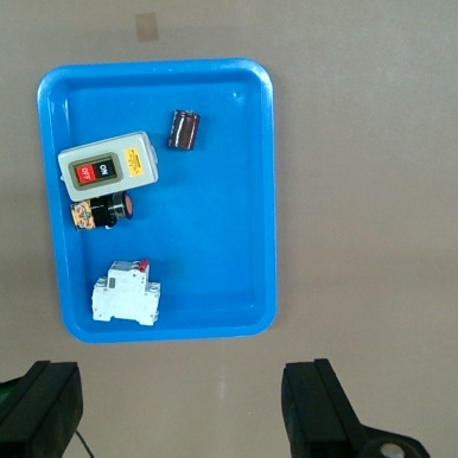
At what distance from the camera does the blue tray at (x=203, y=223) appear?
~57.3 cm
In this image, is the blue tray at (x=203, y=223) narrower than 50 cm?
yes
